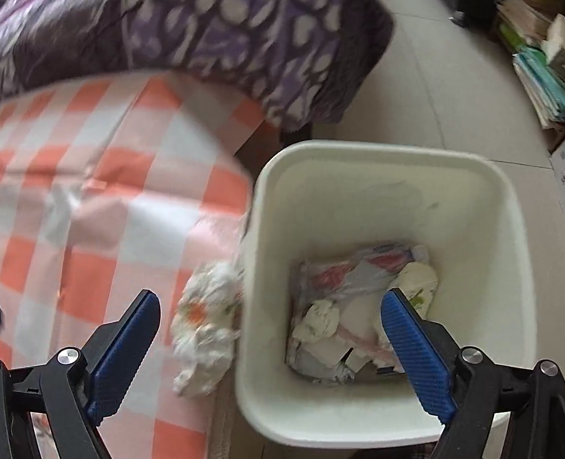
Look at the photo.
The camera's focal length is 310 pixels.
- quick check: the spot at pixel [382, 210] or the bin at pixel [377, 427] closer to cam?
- The bin at pixel [377, 427]
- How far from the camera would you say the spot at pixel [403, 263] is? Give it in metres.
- 0.377 m
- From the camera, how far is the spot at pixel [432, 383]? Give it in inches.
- 2.8 in
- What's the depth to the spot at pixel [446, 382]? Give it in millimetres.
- 66 mm
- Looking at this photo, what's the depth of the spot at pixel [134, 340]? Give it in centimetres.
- 8.8 cm
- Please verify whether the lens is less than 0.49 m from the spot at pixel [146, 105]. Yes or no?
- Yes
